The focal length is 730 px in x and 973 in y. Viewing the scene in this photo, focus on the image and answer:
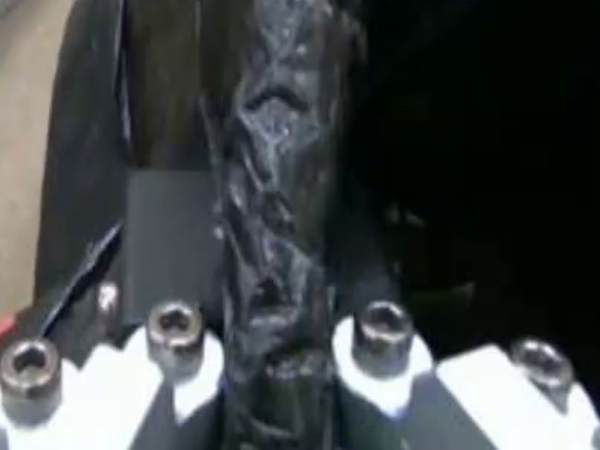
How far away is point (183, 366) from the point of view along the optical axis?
9.5 cm

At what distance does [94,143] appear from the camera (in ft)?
0.48

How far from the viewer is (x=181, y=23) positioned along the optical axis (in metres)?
0.13

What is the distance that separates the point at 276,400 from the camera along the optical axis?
93 mm

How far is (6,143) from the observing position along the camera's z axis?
66.4 centimetres
